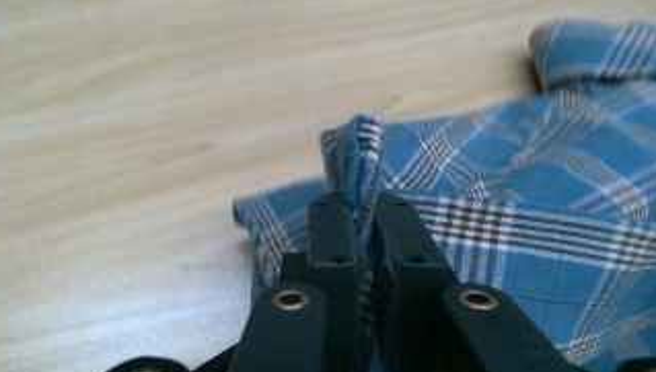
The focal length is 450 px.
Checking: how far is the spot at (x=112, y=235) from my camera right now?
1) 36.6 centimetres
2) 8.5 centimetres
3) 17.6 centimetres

3) 17.6 centimetres

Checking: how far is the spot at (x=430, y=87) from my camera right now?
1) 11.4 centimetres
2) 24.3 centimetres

2) 24.3 centimetres

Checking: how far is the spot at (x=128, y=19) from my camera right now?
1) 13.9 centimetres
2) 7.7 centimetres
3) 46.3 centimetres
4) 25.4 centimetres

4) 25.4 centimetres

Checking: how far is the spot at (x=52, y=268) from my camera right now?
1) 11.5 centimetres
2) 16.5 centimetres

2) 16.5 centimetres

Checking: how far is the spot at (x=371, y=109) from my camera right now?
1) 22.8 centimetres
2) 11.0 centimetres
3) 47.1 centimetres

1) 22.8 centimetres

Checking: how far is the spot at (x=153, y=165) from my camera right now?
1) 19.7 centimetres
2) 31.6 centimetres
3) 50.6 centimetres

1) 19.7 centimetres

